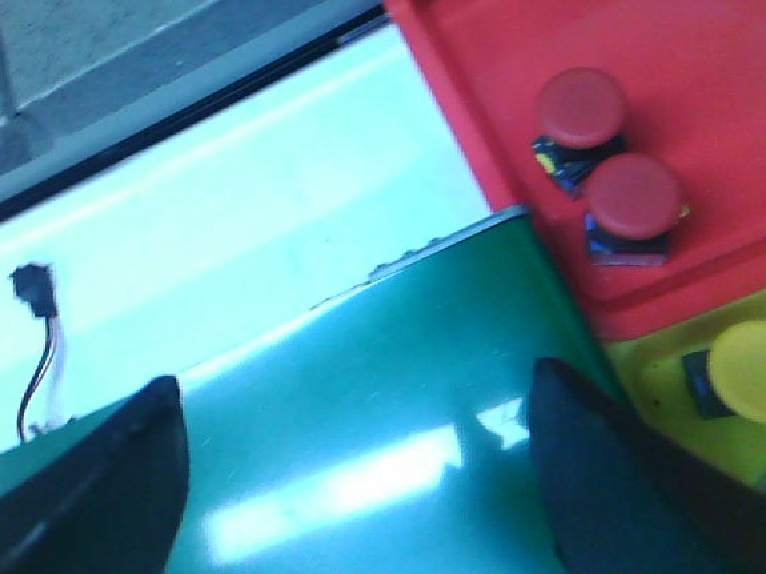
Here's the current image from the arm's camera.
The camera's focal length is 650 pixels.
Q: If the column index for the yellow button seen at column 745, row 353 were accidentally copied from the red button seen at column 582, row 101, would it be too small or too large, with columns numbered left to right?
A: too small
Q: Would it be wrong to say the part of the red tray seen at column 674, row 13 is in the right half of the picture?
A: no
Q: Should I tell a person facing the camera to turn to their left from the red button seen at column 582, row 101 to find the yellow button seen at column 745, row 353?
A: yes
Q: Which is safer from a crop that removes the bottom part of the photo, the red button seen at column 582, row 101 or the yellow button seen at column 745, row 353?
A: the red button
